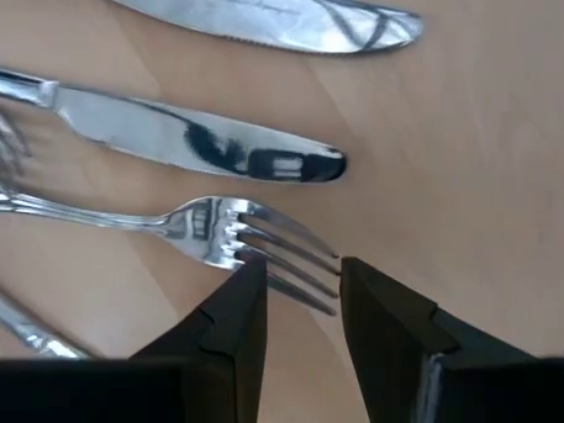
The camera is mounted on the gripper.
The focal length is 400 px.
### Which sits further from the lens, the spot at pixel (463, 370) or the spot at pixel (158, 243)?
spot at pixel (158, 243)

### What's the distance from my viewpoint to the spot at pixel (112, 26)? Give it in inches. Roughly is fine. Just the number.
6

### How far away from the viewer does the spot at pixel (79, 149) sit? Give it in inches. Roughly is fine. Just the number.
6

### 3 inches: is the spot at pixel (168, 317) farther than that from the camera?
yes

